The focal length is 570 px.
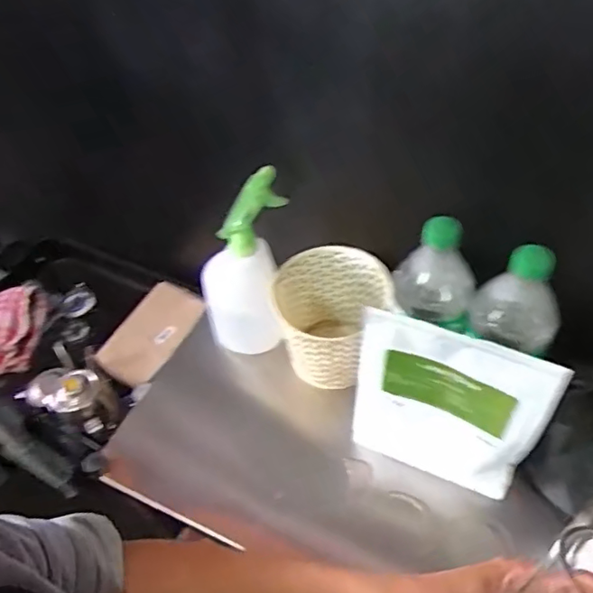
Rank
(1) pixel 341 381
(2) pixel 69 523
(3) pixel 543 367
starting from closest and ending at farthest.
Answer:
(2) pixel 69 523 → (3) pixel 543 367 → (1) pixel 341 381

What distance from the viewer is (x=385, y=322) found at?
0.526m

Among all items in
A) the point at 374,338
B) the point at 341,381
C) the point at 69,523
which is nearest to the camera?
the point at 69,523

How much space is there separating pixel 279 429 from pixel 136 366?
0.577 m

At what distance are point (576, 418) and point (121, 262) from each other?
2.641 ft

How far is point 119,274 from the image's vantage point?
1102 millimetres

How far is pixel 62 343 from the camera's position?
87.3 cm

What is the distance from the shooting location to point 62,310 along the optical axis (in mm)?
965

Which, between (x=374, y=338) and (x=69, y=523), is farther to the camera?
(x=374, y=338)

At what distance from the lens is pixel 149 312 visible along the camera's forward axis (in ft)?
3.043

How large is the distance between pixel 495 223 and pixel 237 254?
28.0 centimetres

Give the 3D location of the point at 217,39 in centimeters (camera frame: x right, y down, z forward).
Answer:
(-10.3, -33.3, 74.0)

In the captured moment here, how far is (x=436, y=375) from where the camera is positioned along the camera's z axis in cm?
54.8

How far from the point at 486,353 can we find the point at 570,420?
7.76 inches

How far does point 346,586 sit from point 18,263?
97.8 centimetres

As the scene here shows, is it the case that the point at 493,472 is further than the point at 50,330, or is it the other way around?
the point at 50,330

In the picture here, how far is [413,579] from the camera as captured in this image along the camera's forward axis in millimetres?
347

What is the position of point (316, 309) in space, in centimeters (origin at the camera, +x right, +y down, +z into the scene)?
(2.8, 1.8, 79.5)

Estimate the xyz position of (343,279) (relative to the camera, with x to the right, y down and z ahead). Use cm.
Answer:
(6.1, -2.2, 74.7)

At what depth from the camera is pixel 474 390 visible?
532 mm

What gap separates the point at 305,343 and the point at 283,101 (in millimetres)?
348

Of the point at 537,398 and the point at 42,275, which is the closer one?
the point at 537,398

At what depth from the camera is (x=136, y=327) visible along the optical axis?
919 mm
